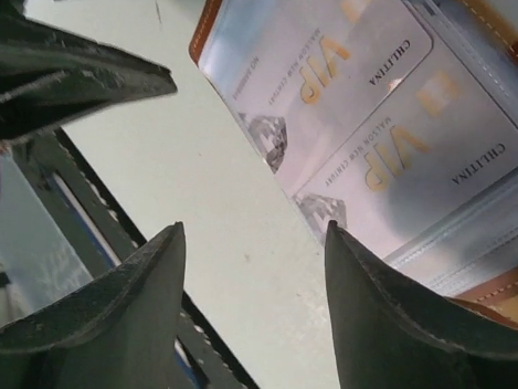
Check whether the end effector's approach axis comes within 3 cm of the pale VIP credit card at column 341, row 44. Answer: no
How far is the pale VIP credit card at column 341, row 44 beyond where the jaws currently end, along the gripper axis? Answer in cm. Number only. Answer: 4.7
